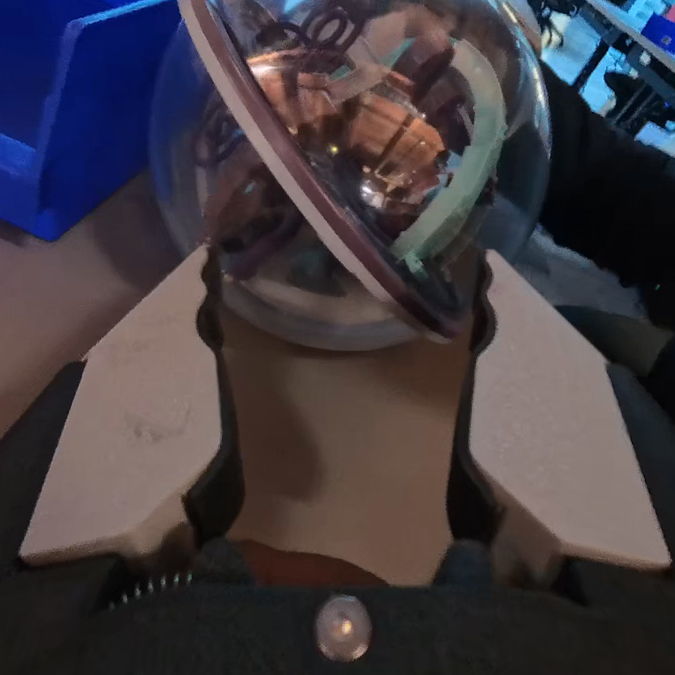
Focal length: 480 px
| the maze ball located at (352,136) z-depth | 12.3 cm |
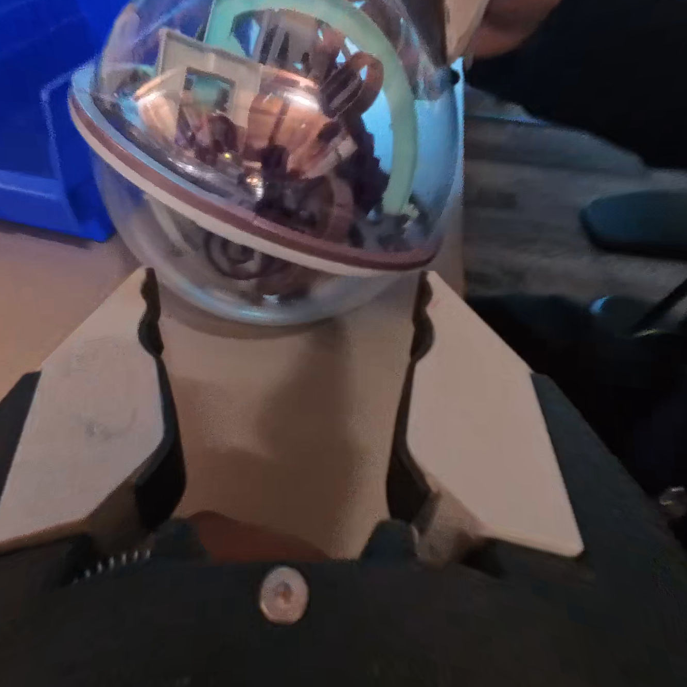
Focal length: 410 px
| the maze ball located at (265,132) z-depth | 11.8 cm |
